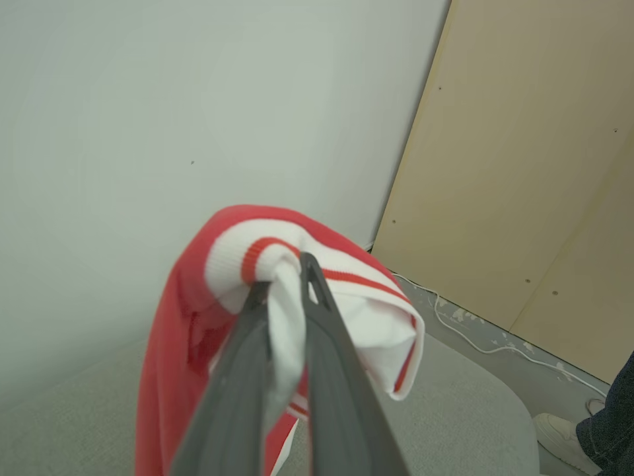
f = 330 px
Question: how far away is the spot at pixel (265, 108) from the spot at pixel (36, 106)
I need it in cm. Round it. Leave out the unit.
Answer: 35

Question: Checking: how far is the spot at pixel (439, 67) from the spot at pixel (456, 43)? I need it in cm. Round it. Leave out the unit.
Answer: 7

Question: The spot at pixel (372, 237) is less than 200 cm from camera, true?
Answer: yes

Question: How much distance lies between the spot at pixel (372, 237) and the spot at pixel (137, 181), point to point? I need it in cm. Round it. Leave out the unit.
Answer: 92

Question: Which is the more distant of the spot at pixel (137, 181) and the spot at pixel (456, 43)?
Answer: spot at pixel (456, 43)

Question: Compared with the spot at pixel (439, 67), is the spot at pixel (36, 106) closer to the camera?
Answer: yes

